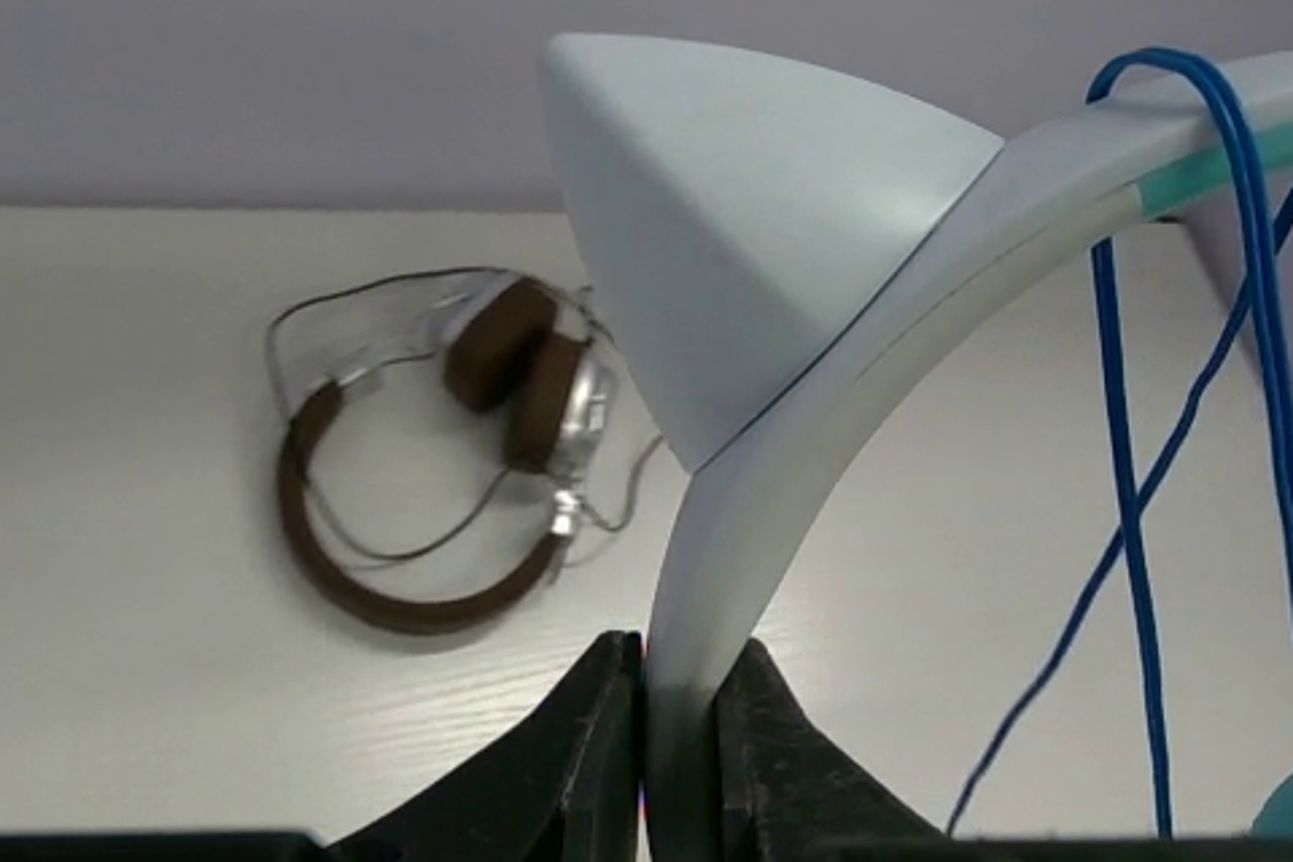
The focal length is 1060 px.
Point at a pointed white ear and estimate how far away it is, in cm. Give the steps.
Location: (752, 195)
Opposite edges: (553, 41), (855, 313)
Apparent span = √((855 − 553)² + (313 − 41)²) = 406 px
Real span ≈ 4.3 cm
Depth = focal length × real span ÷ apparent span = 1060 × 4.3 ÷ 406 = 11.2 cm
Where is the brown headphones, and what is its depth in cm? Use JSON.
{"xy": [513, 356], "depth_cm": 55.8}
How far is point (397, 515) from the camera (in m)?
0.56
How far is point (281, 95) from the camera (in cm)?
54.3
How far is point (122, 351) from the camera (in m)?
0.54
